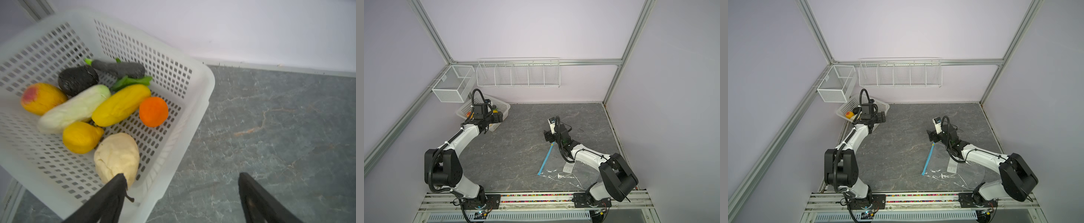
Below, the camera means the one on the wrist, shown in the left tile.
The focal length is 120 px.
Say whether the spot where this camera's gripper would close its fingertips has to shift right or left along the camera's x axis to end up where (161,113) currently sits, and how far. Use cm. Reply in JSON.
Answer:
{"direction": "left", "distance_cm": 3.6}

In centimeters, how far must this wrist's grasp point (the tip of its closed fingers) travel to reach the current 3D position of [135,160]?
12.6

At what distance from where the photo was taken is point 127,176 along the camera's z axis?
0.184m

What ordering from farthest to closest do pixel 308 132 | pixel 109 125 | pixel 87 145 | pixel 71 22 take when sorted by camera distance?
pixel 308 132 → pixel 71 22 → pixel 109 125 → pixel 87 145

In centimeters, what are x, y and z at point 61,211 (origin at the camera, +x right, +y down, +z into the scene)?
(-12.9, 10.2, 13.5)

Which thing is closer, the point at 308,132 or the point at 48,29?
the point at 48,29

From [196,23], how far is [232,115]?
232 millimetres

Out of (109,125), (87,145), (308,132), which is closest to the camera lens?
(87,145)

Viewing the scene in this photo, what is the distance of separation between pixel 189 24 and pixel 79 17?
0.823 feet

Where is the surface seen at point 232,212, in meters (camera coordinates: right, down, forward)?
(0.098, 0.178, 0.232)

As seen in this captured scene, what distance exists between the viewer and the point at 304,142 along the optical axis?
297 mm

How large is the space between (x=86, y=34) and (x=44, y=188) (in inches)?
12.13

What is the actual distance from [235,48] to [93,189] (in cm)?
44.1

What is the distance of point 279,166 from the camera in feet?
0.887

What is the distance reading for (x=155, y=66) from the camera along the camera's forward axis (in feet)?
0.897

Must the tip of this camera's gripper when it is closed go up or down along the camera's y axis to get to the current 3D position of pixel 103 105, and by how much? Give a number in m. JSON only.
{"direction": "up", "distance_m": 0.058}

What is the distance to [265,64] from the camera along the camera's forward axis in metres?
0.395

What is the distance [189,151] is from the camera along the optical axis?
268mm

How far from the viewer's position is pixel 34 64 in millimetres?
250

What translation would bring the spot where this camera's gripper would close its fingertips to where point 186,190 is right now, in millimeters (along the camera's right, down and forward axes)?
(13, 93, 146)

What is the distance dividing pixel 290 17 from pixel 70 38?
1.682 ft

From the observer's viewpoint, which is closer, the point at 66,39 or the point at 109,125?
the point at 109,125

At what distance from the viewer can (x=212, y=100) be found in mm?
323

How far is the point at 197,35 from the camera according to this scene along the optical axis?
0.339 m

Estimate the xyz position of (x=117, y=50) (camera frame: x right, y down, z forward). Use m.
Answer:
(-0.155, -0.136, 0.305)

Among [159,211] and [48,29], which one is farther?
[48,29]

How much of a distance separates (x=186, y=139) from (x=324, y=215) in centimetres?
31.6
